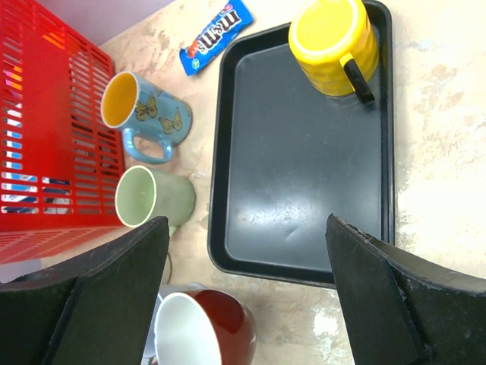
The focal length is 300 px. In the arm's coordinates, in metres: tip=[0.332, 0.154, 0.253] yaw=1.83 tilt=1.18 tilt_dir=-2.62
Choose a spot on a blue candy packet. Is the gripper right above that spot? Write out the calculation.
Blue candy packet: at (235, 17)
Going straight down, the gripper lands at: (356, 241)
Error right in the picture ~ -0.148 m
Error up in the picture ~ 0.348 m
Picture right, in the arm's axes = (cos(yaw), sin(yaw)) = (cos(1.83), sin(1.83)) = (-0.256, 0.967)
Picture up, in the arm's axes = (-sin(yaw), cos(yaw)) = (-0.967, -0.256)
Move = error right * picture right + error up * picture up = -0.148 * (-0.256, 0.967) + 0.348 * (-0.967, -0.256) = (-0.299, -0.232) m
New position = tip + move = (0.332, 0.154) + (-0.299, -0.232) = (0.033, -0.078) m
Distance to move = sqrt((-0.299)**2 + (-0.232)**2) = 0.378 m
Lined up (within 0.02 m)? 0.378 >= 0.02, so no
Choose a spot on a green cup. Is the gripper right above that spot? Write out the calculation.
Green cup: at (164, 193)
Going straight down, the gripper lands at: (356, 241)
Error right in the picture ~ -0.236 m
Error up in the picture ~ 0.068 m
Picture right, in the arm's axes = (cos(yaw), sin(yaw)) = (cos(1.83), sin(1.83)) = (-0.256, 0.967)
Picture up, in the arm's axes = (-sin(yaw), cos(yaw)) = (-0.967, -0.256)
Move = error right * picture right + error up * picture up = -0.236 * (-0.256, 0.967) + 0.068 * (-0.967, -0.256) = (-0.005, -0.246) m
New position = tip + move = (0.332, 0.154) + (-0.005, -0.246) = (0.327, -0.092) m
Distance to move = sqrt((-0.005)**2 + (-0.246)**2) = 0.246 m
Lined up (within 0.02 m)? 0.246 >= 0.02, so no
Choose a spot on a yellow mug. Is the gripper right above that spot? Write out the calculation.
Yellow mug: at (332, 45)
Going straight down, the gripper lands at: (356, 241)
Error right in the picture ~ 0.013 m (measured parallel to the ground, though from here the point appears left of the landing spot)
Error up in the picture ~ 0.192 m
Picture right, in the arm's axes = (cos(yaw), sin(yaw)) = (cos(1.83), sin(1.83)) = (-0.256, 0.967)
Picture up, in the arm's axes = (-sin(yaw), cos(yaw)) = (-0.967, -0.256)
Move = error right * picture right + error up * picture up = 0.013 * (-0.256, 0.967) + 0.192 * (-0.967, -0.256) = (-0.189, -0.037) m
New position = tip + move = (0.332, 0.154) + (-0.189, -0.037) = (0.143, 0.117) m
Distance to move = sqrt((-0.189)**2 + (-0.037)**2) = 0.193 m
Lined up (within 0.02 m)? 0.193 >= 0.02, so no
